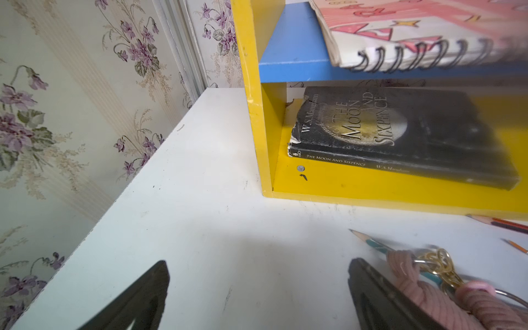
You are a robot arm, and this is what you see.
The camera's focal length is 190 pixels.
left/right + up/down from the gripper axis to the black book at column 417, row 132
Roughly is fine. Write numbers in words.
Nineteen centimetres right, two centimetres up
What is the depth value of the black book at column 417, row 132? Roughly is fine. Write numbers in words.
Twenty-two centimetres
